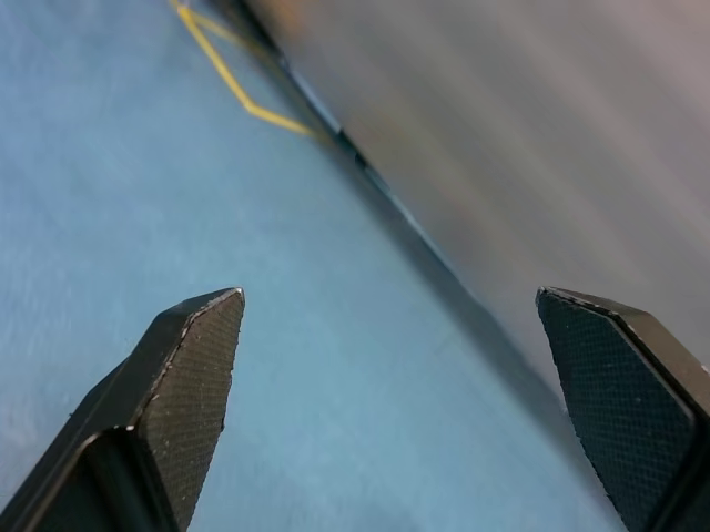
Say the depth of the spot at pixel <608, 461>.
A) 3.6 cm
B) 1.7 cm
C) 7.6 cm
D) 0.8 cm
C)
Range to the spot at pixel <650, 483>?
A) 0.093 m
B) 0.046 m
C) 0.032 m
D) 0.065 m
D)
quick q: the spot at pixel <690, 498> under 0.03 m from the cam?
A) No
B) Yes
A)
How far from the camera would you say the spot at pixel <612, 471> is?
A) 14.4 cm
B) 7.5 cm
B)
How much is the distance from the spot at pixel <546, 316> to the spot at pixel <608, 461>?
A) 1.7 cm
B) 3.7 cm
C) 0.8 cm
B)
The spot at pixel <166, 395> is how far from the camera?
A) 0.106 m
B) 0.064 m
B)
